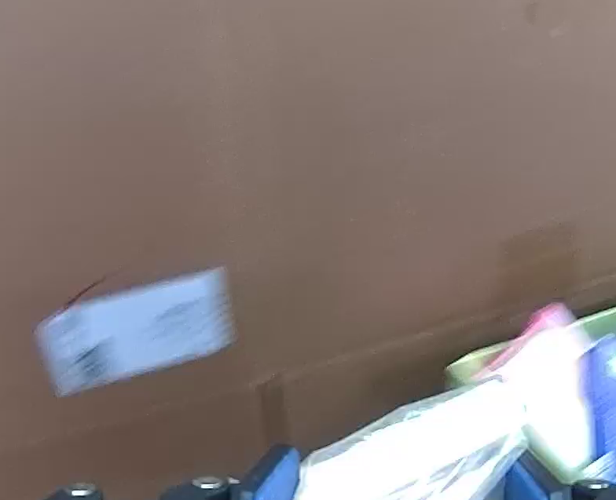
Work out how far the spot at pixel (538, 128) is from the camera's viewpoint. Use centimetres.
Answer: Approx. 30.3 cm
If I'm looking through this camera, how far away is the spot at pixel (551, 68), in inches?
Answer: Approx. 11.4 in
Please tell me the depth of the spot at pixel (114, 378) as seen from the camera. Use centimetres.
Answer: Approx. 26.5 cm
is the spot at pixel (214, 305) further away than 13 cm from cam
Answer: Yes
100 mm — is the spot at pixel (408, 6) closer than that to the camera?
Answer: No
